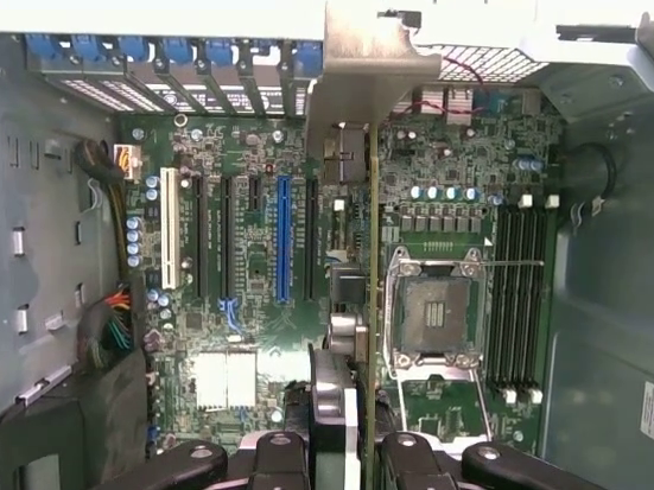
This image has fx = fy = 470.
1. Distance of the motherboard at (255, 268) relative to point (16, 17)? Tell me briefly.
Looks like 207 millimeters.
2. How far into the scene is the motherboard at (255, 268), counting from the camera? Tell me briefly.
Close to 345 millimeters.
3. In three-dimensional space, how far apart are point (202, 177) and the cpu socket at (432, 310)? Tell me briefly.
Straight line: 196 millimeters.
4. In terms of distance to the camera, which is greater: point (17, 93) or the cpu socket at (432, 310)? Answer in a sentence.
The cpu socket at (432, 310) is farther.
